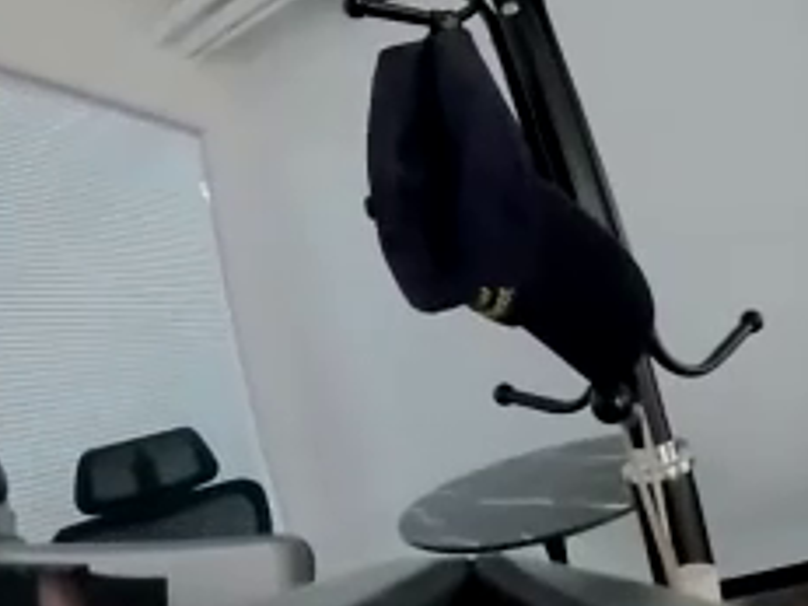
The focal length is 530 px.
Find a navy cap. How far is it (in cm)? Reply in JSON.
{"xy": [484, 229], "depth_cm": 31.6}
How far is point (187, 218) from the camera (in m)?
2.019
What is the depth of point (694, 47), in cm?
162.6
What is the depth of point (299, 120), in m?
2.292
